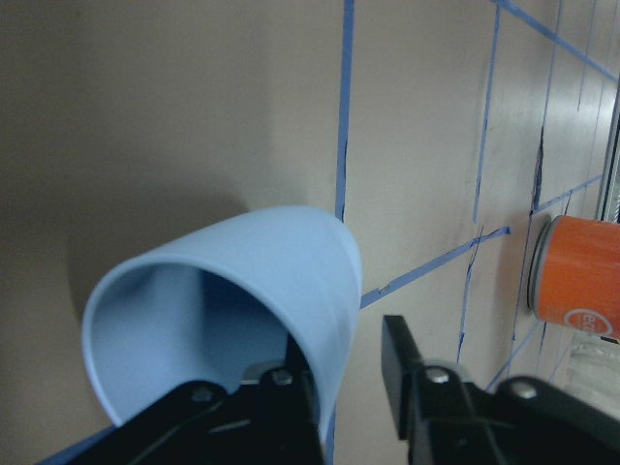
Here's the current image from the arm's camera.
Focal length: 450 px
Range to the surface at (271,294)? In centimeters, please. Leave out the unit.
14.0

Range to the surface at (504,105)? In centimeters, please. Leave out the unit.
48.7

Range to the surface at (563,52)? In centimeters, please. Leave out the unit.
64.3

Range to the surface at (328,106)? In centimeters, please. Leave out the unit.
25.7

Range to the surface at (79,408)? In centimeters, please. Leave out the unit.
17.4

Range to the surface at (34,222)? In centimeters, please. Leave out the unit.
15.0

